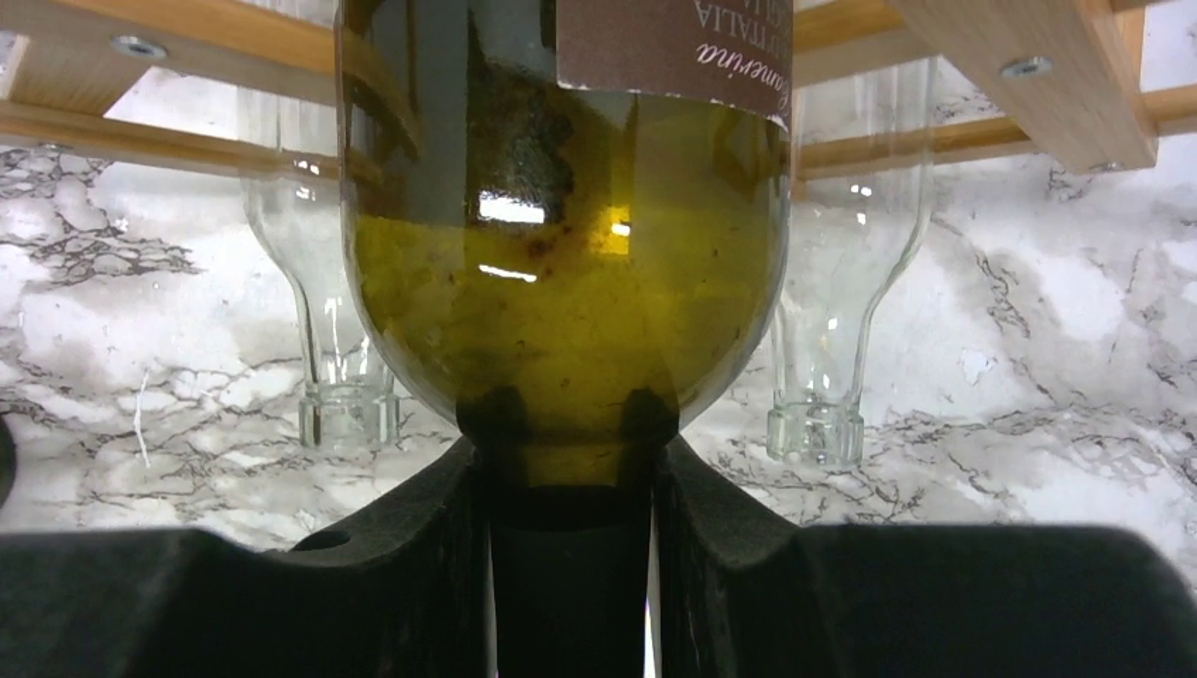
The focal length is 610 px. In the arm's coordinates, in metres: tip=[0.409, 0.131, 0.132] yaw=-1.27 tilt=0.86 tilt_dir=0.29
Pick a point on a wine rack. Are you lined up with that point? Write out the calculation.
Wine rack: at (1049, 52)
Spot straight below the gripper: (580, 420)
Gap right in the picture ≈ 0.078 m
Gap up in the picture ≈ 0.066 m
Picture right, in the arm's axes = (cos(yaw), sin(yaw)) = (cos(-1.27), sin(-1.27)) = (0.296, -0.955)
Picture up, in the arm's axes = (-sin(yaw), cos(yaw)) = (0.955, 0.296)
Move = gap right × picture right + gap up × picture up = 0.078 × (0.296, -0.955) + 0.066 × (0.955, 0.296) = (0.086, -0.055) m
New position = tip + move = (0.409, 0.131) + (0.086, -0.055) = (0.495, 0.076) m
Length of the move = √(0.086² + (-0.055)²) = 0.102 m
Lined up (within 0.02 m)? 0.102 ≥ 0.02, so no
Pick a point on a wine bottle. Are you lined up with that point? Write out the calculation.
Wine bottle: at (570, 137)
Spot straight below the gripper: (580, 420)
Gap right in the picture ≈ 0.001 m
Gap up in the picture ≈ 0.047 m
Picture right, in the arm's axes = (cos(yaw), sin(yaw)) = (cos(-1.27), sin(-1.27)) = (0.296, -0.955)
Picture up, in the arm's axes = (-sin(yaw), cos(yaw)) = (0.955, 0.296)
Move = gap right × picture right + gap up × picture up = 0.001 × (0.296, -0.955) + 0.047 × (0.955, 0.296) = (0.045, 0.013) m
New position = tip + move = (0.409, 0.131) + (0.045, 0.013) = (0.454, 0.144) m
Length of the move = √(0.045² + 0.013²) = 0.047 m
Lined up (within 0.02 m)? 0.047 ≥ 0.02, so no
